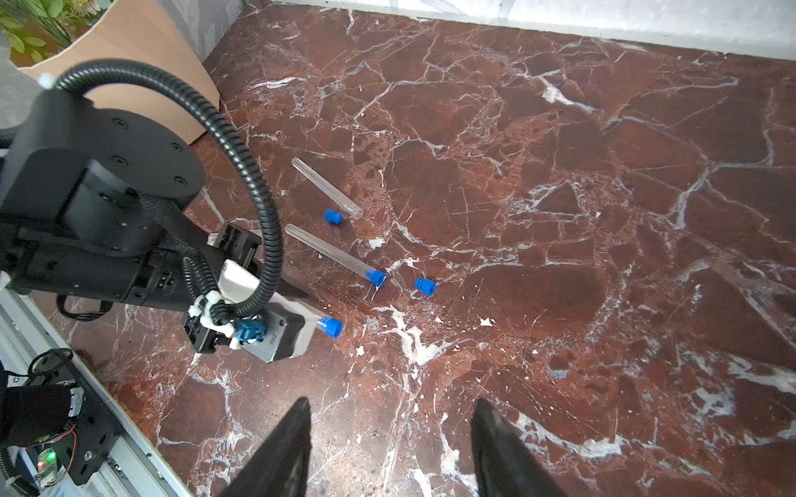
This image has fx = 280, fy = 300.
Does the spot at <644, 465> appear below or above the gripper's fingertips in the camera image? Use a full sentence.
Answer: In the camera image, the spot at <644, 465> is below the gripper's fingertips.
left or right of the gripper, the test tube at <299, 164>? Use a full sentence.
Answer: To grasp the test tube at <299, 164>, the jaws have to slide left.
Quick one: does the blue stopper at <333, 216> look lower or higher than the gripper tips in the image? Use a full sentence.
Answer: The blue stopper at <333, 216> is higher in the image.
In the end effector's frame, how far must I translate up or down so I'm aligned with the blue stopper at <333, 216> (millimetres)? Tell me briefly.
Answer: It's 42 mm down.
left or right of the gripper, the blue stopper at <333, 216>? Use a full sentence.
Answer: To grasp the blue stopper at <333, 216>, the jaws have to slide left.
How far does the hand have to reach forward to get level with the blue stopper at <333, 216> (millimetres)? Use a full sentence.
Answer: Along the tool axis, the blue stopper at <333, 216> sits beyond the tool tip by 293 mm.
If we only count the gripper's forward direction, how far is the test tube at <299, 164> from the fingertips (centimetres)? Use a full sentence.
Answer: The fingertips would draw even with the test tube at <299, 164> after a forward move of 36.9 cm.
